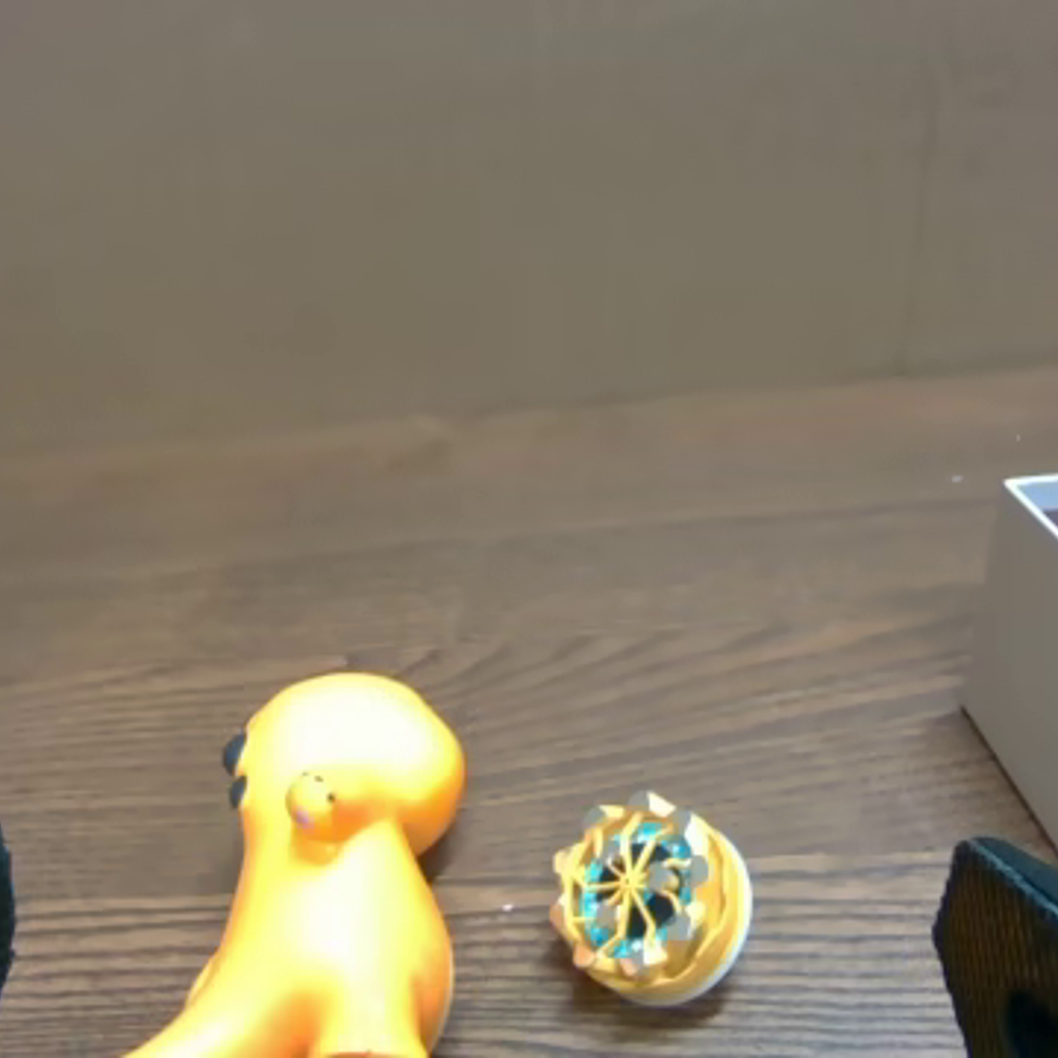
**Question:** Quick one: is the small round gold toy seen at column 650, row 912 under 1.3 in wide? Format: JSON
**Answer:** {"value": false}

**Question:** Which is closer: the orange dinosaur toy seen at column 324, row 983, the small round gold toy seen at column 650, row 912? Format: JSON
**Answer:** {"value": "orange dinosaur toy"}

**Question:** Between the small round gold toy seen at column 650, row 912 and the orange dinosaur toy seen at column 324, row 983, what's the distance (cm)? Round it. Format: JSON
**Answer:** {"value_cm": 9}

